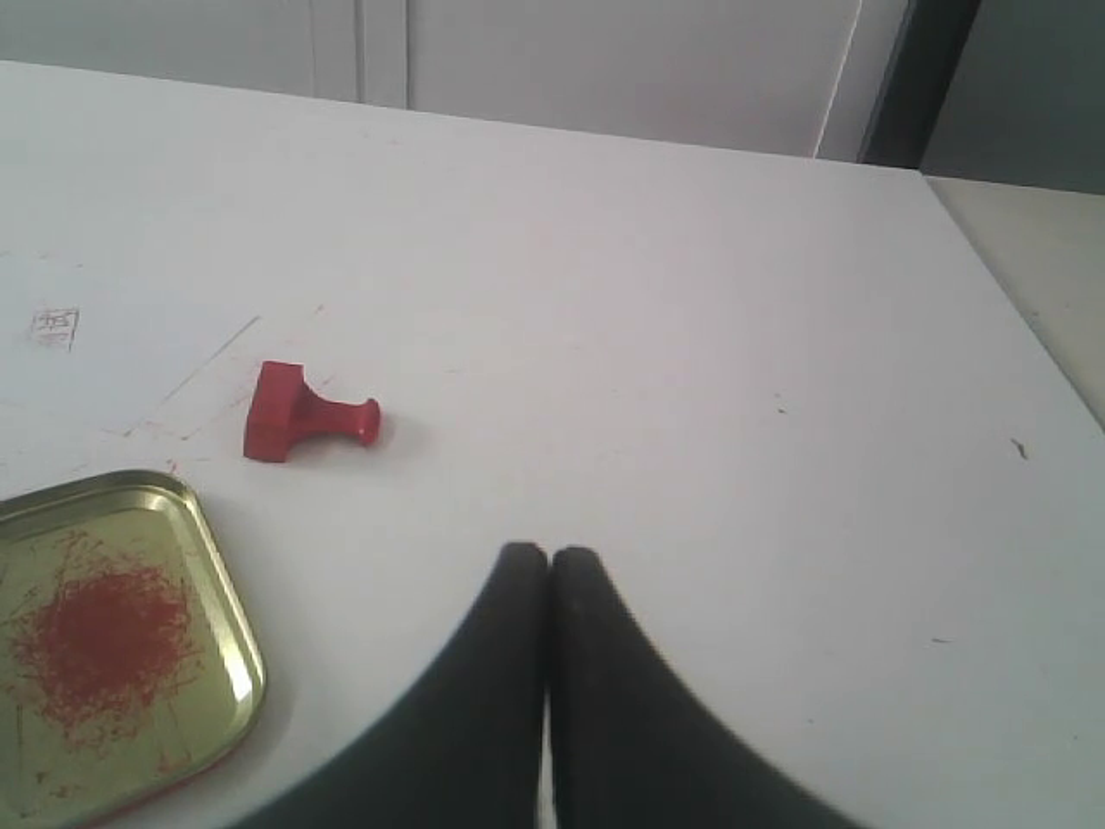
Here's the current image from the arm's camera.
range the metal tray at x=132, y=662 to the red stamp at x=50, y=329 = 21 cm
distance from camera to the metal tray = 28 cm
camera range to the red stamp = 42 cm
